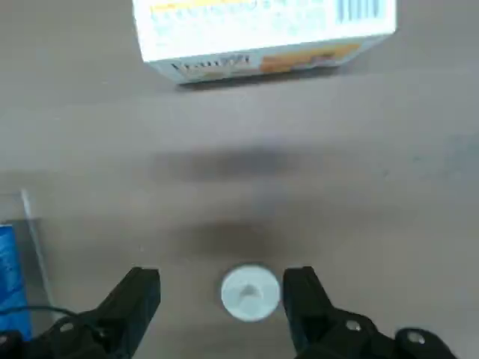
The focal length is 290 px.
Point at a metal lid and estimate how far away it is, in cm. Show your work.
Location: (251, 292)
Edges: (250, 265), (250, 321)
Apparent size = 321 - 265 = 56 px
True size ≈ 6.0 cm
Depth = focal length * true size / apparent size = 290 * 6.0 / 56 = 31.1 cm
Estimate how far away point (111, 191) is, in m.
0.284
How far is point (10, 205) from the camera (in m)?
0.286
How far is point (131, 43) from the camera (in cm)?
26.2
